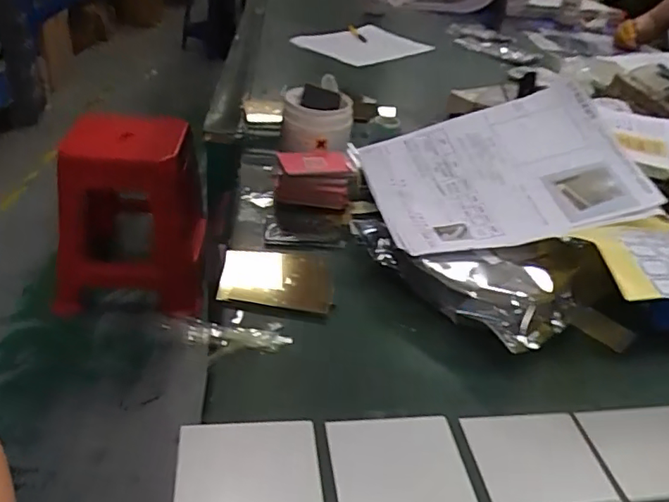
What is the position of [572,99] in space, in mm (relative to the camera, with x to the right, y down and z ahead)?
(288, -183, 670)

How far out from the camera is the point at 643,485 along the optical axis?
0.422 meters

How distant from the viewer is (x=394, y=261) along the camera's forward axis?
0.576m

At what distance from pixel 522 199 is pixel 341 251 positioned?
0.686 ft

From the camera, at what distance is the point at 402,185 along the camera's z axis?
0.649 meters

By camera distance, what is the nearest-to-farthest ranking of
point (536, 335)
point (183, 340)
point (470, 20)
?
point (536, 335)
point (183, 340)
point (470, 20)

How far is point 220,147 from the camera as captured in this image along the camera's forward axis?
82.3 centimetres

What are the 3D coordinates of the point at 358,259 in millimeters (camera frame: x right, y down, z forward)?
(26, 10, 603)

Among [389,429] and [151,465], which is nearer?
[389,429]

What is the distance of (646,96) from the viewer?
1026mm

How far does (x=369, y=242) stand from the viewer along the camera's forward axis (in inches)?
24.37

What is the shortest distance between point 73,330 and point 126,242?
0.389 meters

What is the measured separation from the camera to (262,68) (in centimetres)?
115.6

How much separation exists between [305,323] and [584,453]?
0.258m

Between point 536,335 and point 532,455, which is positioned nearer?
point 532,455

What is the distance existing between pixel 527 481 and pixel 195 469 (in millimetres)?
248

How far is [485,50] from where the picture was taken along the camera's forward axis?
1344mm

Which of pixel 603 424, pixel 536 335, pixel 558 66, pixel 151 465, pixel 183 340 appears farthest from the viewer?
pixel 183 340

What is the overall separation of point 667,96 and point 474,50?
522 mm

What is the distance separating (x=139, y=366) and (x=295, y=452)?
3.485 ft

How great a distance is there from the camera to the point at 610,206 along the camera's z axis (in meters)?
0.599

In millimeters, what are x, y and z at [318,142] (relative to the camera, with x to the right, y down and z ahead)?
(-20, -140, 711)

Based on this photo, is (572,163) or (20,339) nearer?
(572,163)
